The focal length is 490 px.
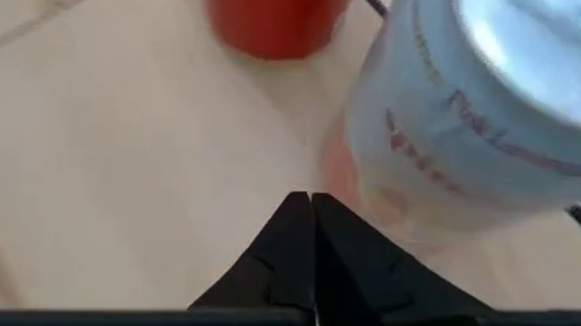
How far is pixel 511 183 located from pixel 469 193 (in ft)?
0.04

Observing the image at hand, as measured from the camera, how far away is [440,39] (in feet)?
0.31

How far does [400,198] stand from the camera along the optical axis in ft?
0.44

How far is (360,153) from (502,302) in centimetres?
10.0

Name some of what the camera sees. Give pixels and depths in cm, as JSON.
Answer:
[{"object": "pale pink can", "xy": [529, 69], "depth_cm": 8.5}]

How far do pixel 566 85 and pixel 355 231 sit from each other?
0.145 feet

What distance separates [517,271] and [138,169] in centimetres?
15.7

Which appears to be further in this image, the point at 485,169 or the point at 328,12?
the point at 328,12

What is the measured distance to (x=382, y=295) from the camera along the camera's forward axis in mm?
64

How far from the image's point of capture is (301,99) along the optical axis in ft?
0.70

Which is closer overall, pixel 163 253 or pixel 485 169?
pixel 485 169

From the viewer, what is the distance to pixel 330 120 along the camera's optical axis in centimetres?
21.2

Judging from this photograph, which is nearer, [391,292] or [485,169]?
[391,292]

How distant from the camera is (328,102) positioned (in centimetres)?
21.4

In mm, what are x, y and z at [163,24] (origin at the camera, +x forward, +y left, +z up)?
(219, 59, 64)

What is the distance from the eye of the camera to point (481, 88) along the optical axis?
0.09 metres

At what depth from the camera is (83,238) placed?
0.19m

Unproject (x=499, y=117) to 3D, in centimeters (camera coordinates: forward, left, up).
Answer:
(9.1, -3.8, 0.9)
